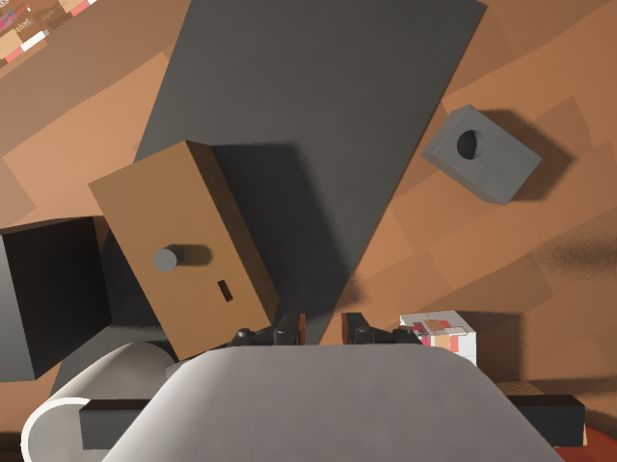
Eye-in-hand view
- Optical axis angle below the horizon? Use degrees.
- 80°.
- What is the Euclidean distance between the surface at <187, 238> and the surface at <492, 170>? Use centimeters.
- 22 cm.
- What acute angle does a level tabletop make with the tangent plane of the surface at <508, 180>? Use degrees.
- 0°.
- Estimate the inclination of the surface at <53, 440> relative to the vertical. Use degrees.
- 0°.
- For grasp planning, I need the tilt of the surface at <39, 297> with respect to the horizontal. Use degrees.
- 90°.
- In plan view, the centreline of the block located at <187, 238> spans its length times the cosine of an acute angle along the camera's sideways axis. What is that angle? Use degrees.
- 67°.
